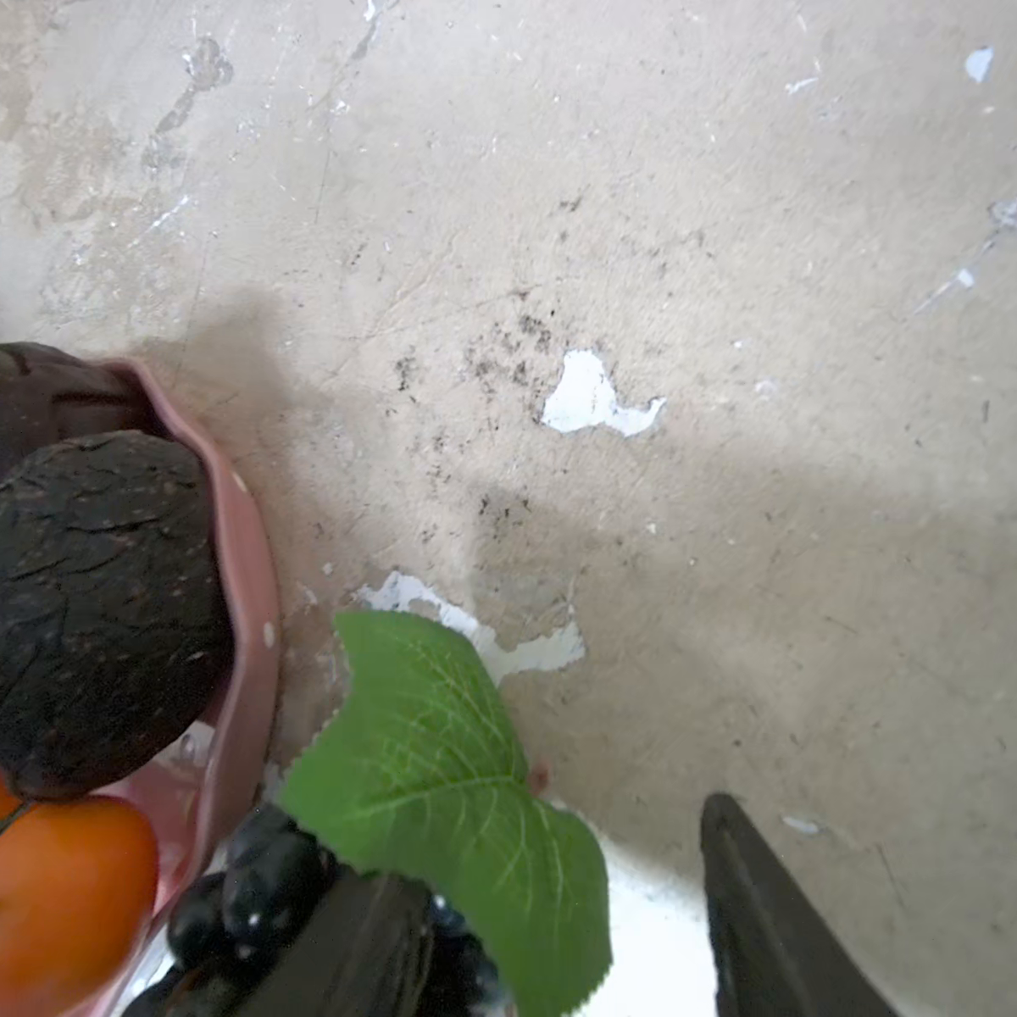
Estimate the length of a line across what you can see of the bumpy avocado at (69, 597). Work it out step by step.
Physical size ≈ 7.4 cm
Edge pixels: (45, 447), (99, 786)
Size in pixels = √((99 - 45)² + (786 - 447)²) = 343 px
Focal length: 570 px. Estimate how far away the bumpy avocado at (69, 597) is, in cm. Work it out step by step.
Distance from the camera = focal length × physical size / size in pixels = 570 × 7.4 / 343 = 12.3 cm
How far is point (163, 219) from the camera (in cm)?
22.6
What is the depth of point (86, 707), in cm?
12.2
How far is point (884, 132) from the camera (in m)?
0.13
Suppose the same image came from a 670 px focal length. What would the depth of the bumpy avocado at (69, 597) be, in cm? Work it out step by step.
Distance from the camera = focal length × physical size / size in pixels = 670 × 7.4 / 343 = 14.5 cm
